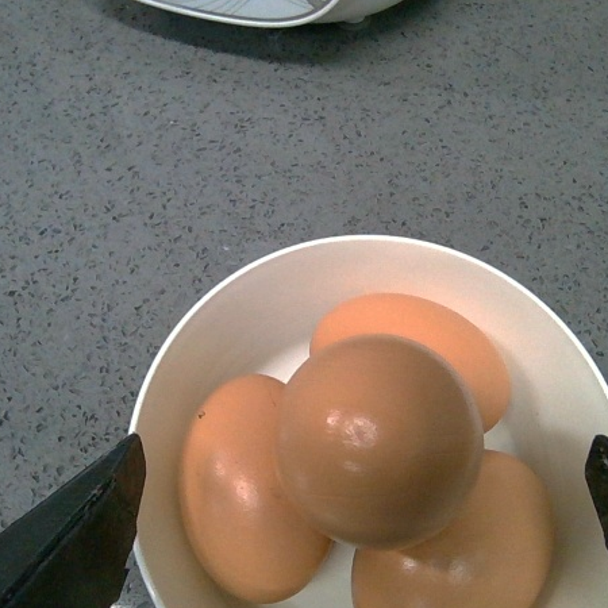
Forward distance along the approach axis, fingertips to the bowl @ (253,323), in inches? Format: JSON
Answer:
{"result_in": 2.4}
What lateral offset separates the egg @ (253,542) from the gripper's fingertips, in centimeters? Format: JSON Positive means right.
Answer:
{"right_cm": -2.2}
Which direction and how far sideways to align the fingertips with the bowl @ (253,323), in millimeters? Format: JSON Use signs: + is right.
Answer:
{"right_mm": -25}
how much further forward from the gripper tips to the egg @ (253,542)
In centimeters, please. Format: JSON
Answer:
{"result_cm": 0.7}
